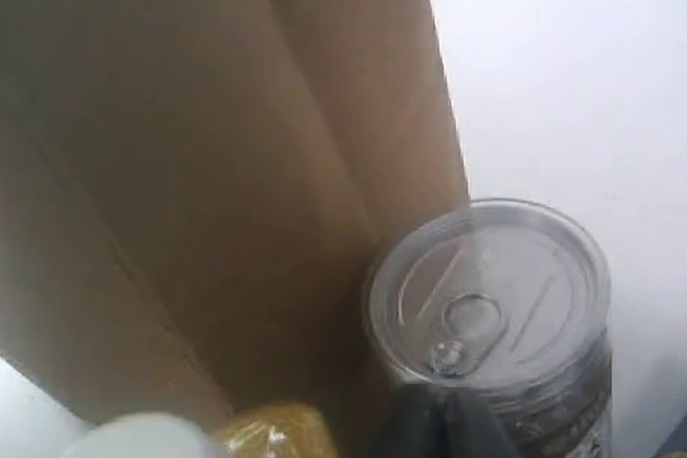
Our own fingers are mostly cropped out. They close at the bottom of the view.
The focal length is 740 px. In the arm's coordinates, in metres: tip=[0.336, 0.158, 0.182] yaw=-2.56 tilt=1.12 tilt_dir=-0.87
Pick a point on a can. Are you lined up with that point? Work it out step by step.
Can: pixel (488, 309)
Spot straight below the gripper: below the image
Error right in the image ~ 0.000 m
Error up in the image ~ 0.079 m
Image right, in the arm's axes = (cos(yaw), sin(yaw)) = (cos(-2.56), sin(-2.56)) = (-0.836, -0.549)
Image up, in the arm's axes = (-sin(yaw), cos(yaw)) = (0.549, -0.836)
Move = error right * image right + error up * image up = 0.000 * (-0.836, -0.549) + 0.079 * (0.549, -0.836) = (0.043, -0.066) m
Target = tip + move = (0.336, 0.158) + (0.043, -0.066) = (0.379, 0.092) m
Length of the move = sqrt(0.043**2 + (-0.066)**2) = 0.079 m
Lined up (within 0.02 m)? 0.079 >= 0.02, so no
